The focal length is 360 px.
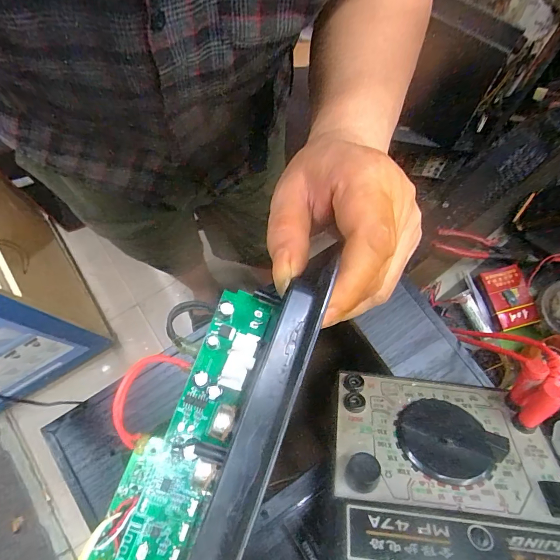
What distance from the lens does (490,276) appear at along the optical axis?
517 millimetres

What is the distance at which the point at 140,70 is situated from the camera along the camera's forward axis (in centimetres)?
31.5

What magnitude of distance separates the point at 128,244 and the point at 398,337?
72.3 cm

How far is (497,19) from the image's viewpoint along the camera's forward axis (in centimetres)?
96.5

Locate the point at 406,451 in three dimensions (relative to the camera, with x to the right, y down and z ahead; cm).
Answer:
(5.9, 8.2, 15.8)

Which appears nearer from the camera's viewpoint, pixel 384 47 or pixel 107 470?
pixel 107 470

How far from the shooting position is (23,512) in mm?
1221

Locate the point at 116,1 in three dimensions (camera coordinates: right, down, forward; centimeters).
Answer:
(-10.2, -17.0, 26.1)

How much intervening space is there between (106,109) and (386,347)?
33.2 centimetres

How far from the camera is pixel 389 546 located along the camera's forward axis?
0.12 meters

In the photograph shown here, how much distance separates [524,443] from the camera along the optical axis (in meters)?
0.16

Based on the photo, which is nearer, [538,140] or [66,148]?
[66,148]

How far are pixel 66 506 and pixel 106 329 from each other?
0.61 metres

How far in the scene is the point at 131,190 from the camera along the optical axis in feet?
1.99

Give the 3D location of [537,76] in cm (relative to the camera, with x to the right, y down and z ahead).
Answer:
(56.5, -43.2, 84.8)

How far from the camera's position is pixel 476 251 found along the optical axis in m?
0.54

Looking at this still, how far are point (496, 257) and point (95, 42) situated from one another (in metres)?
0.53

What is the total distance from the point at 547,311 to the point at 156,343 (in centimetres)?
118.2

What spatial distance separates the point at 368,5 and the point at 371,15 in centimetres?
1.0

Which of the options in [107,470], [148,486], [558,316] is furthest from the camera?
[558,316]

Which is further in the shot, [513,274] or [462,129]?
[462,129]

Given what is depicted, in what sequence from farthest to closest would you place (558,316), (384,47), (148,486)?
(558,316), (384,47), (148,486)

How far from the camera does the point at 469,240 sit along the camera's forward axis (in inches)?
22.28
